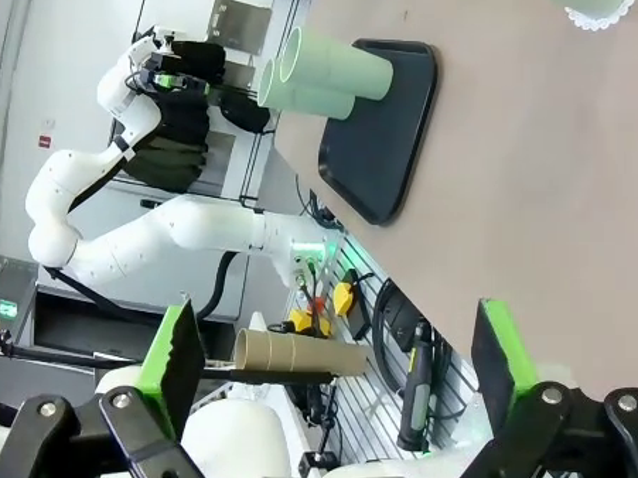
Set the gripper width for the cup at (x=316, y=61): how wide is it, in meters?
0.071

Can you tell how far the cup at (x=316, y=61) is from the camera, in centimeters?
71.7

